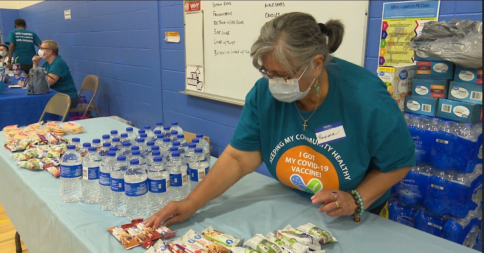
Judging true size rather than image size, which is larger, the eyeglasses at 269,76 or the plastic water bottle at 136,191? -> plastic water bottle
Work out how far the white face mask at 287,89 is from the camera's viewpoint. Answer in metres. Digits only. -> 1.53
